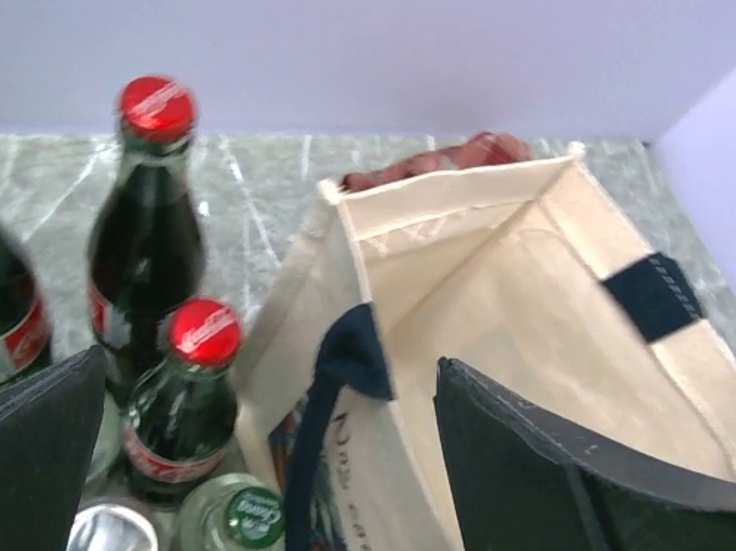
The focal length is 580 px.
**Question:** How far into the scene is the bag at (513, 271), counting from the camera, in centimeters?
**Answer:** 33.5

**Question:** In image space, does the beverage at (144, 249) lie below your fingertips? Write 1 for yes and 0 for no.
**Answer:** 0

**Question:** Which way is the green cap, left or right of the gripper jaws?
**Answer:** left

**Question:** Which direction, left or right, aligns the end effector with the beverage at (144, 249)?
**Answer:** left

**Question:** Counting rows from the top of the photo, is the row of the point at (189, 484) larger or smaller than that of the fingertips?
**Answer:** larger

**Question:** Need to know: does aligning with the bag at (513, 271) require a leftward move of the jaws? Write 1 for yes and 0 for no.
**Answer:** 0

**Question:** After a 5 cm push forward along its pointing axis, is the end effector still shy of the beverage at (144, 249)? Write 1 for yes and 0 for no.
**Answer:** 1

